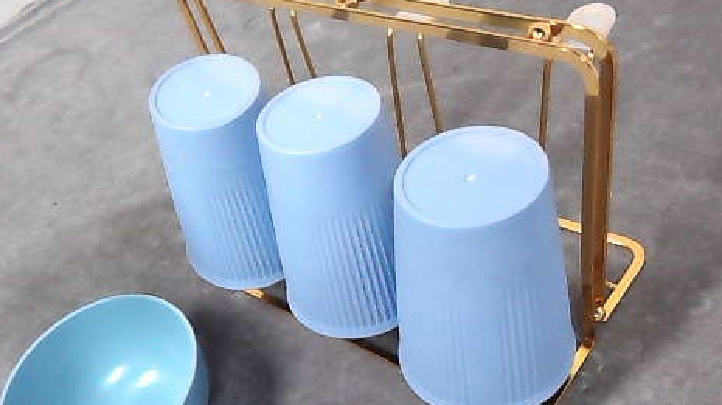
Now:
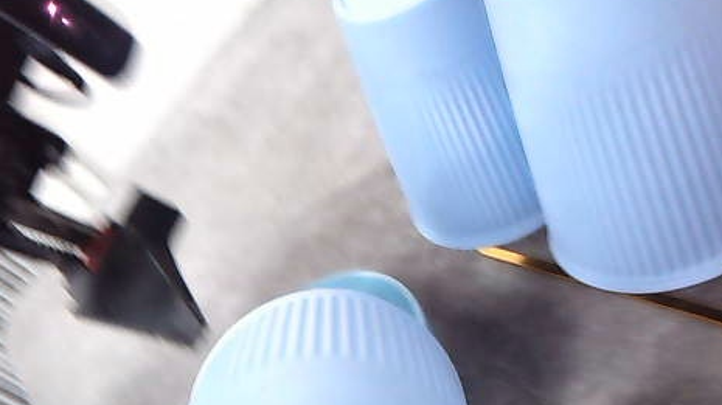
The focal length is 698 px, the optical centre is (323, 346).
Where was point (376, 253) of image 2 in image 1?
[151, 273]
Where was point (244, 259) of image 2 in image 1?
[20, 258]
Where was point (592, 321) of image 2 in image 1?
[309, 349]
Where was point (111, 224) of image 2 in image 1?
moved
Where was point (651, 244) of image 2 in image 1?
[346, 309]
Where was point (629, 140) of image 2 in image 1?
[337, 248]
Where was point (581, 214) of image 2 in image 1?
[307, 285]
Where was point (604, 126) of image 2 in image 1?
[324, 238]
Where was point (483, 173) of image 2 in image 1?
[246, 240]
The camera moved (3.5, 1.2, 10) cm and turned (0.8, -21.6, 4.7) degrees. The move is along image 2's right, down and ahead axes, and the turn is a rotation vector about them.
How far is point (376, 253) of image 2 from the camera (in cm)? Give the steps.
Match in image 1: (151, 273)
Lens distortion: small
With the camera's turn undone = (151, 273) rotated by (-0.8, 21.6, -4.7) degrees = (413, 288)
Shift in x = 413 - 376 = 37 px
Pixels from centre = 413 - 323 = 90 px
Depth = (focal length * move right - pixels from centre * move ahead) / shift = (698 * 3.5 - 90 * 10) / 37 = (2443 - 900) / 37 = 1543 / 37 = 41.7 cm
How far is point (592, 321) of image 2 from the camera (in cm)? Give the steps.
Match in image 1: (309, 349)
Lens distortion: small
With the camera's turn undone = (309, 349) rotated by (-0.8, 21.6, -4.7) degrees = (584, 349)
Shift in y = 349 - 321 = 28 px
Pixels from centre = 349 - 346 = 3 px
Depth = (focal length * move down - pixels from centre * move ahead) / shift = (698 * 1.2 - 3 * 10) / 28 = (837.6 - 30) / 28 = 807.6 / 28 = 28.8 cm
